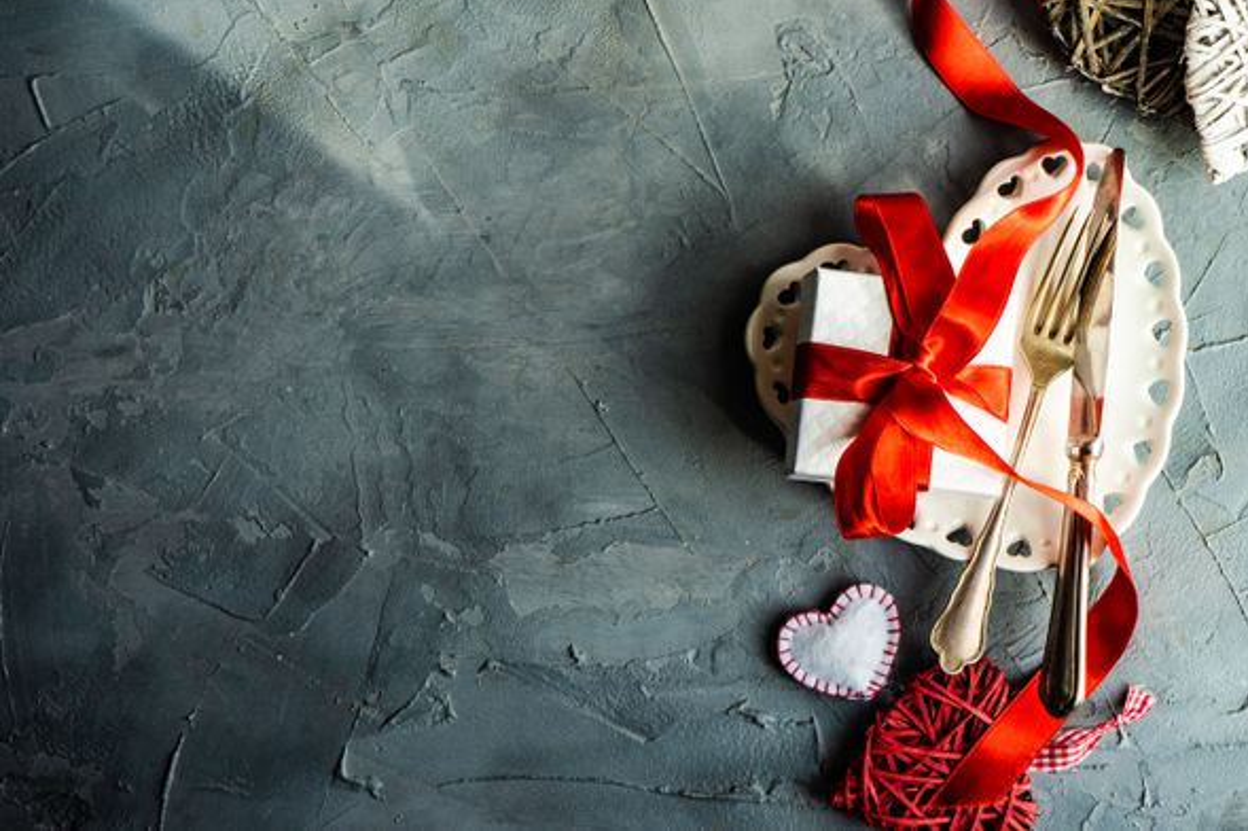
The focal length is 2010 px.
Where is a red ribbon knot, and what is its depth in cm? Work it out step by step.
Position in the image: (905, 372)
Endpoints: (884, 533), (922, 198)
Span in pixels = √((922 - 884)² + (533 - 198)²) = 337 px
Real span ≈ 12.3 cm
Depth = focal length · real span / span in pixels = 2010 · 12.3 / 337 = 73.4 cm
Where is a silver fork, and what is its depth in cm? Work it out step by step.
Position in the image: (1043, 369)
Endpoints: (950, 670), (1090, 213)
Span in pixels = √((1090 - 950)² + (670 - 213)²) = 478 px
Real span ≈ 17.8 cm
Depth = focal length · real span / span in pixels = 2010 · 17.8 / 478 = 74.8 cm
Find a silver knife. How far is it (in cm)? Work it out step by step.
Position in the image: (1081, 458)
Endpoints: (1060, 713), (1115, 149)
Span in pixels = √((1115 - 1060)² + (713 - 149)²) = 567 px
Real span ≈ 20.9 cm
Depth = focal length · real span / span in pixels = 2010 · 20.9 / 567 = 74.1 cm
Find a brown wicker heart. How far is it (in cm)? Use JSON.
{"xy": [1155, 3], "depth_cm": 77.2}
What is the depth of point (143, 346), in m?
0.782
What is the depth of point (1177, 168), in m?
0.795
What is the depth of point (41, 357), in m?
0.780
